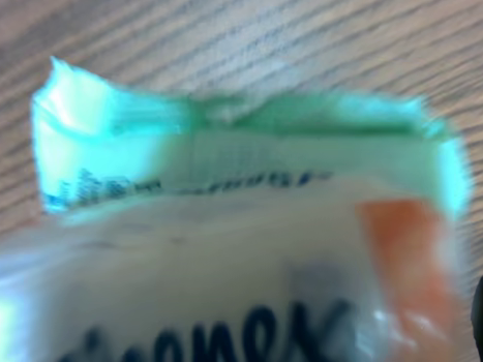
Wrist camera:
**What is the distance between the camera and the teal wipes packet at (128,143) (inches)?**
6.2

**how do i move the hand so it points straight at the teal wipes packet at (128,143), left/right and up/down
I need it in inches. Use signs: + is right and up.**
-2.9, +0.7

